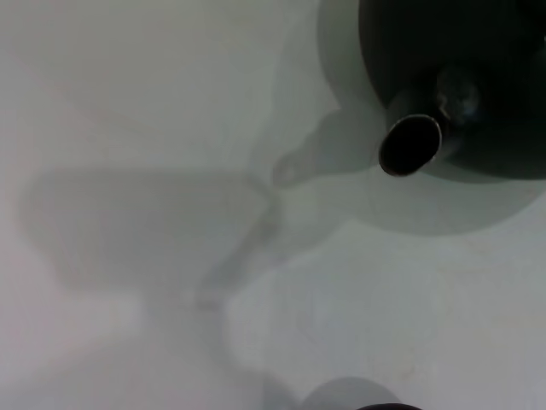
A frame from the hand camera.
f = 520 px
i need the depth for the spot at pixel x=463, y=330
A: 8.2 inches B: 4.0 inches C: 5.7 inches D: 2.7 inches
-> A
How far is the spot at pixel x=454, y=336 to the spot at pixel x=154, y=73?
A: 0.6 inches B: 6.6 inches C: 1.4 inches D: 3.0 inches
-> B
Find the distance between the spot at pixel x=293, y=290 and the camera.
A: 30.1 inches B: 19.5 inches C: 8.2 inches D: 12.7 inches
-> C
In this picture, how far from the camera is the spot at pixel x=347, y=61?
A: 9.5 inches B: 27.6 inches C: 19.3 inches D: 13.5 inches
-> A
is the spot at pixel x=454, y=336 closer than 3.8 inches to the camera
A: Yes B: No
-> B
